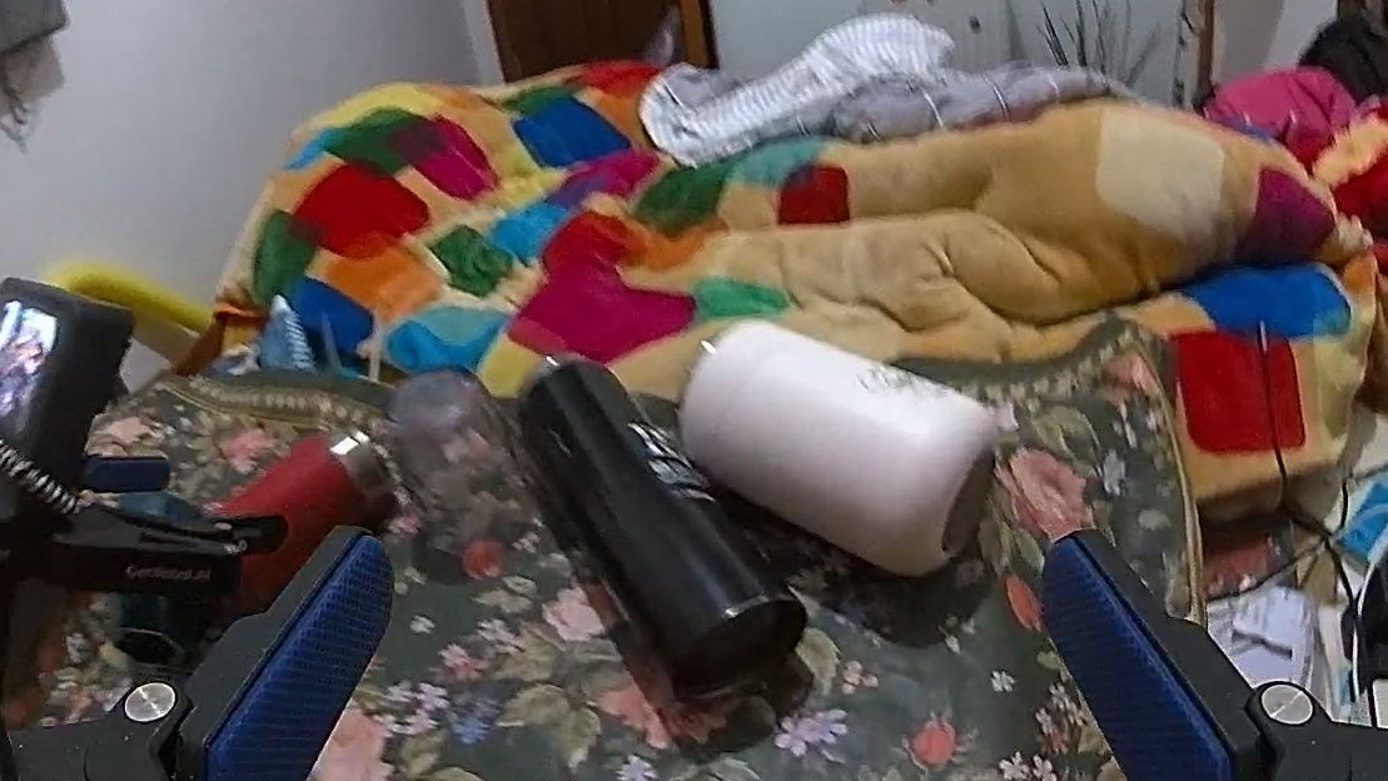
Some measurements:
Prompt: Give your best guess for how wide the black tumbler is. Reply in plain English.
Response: The black tumbler has a width of 56 mm.

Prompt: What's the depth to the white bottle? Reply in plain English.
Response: The depth of the white bottle is 303 mm.

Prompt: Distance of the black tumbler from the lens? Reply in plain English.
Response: In camera coordinates, the black tumbler has a depth of 277 mm.

